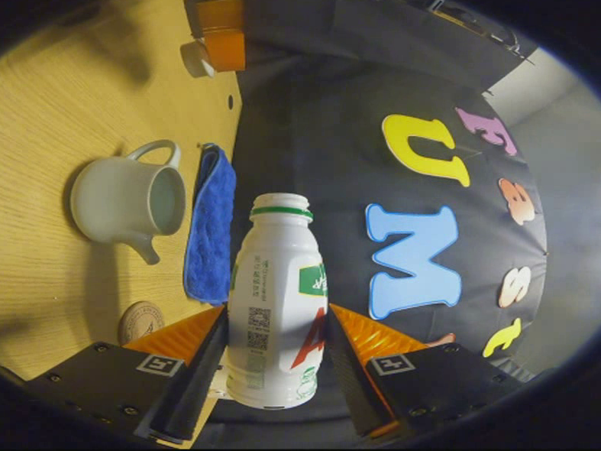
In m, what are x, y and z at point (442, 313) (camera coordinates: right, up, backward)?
(0.392, -0.248, -0.555)

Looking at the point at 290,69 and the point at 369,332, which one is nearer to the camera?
the point at 369,332

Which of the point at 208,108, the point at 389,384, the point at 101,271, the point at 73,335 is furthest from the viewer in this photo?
the point at 208,108

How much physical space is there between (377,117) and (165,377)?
0.945 meters

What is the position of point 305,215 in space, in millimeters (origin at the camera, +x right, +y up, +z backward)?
(3, 6, -142)

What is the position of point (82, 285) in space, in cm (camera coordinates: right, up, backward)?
(-15.1, -4.7, -12.1)

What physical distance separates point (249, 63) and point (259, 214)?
0.910 meters

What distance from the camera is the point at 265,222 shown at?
0.441 feet

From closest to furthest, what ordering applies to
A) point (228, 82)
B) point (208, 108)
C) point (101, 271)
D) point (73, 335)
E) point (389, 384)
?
point (389, 384) → point (73, 335) → point (101, 271) → point (208, 108) → point (228, 82)

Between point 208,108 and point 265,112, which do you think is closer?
point 208,108

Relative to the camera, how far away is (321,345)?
128 mm

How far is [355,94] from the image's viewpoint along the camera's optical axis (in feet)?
2.557

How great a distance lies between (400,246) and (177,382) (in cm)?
64.1

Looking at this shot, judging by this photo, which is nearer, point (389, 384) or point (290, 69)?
point (389, 384)

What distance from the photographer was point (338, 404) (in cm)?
46.4

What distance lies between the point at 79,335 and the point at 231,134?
2.170 feet

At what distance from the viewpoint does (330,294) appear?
1.888ft

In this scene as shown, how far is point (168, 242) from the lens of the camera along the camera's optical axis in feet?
0.874

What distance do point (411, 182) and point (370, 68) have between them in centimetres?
53.2

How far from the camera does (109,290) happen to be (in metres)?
0.152

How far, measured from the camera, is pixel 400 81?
783 mm

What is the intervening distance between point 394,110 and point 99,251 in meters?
0.969

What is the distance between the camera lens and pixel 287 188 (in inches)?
28.09
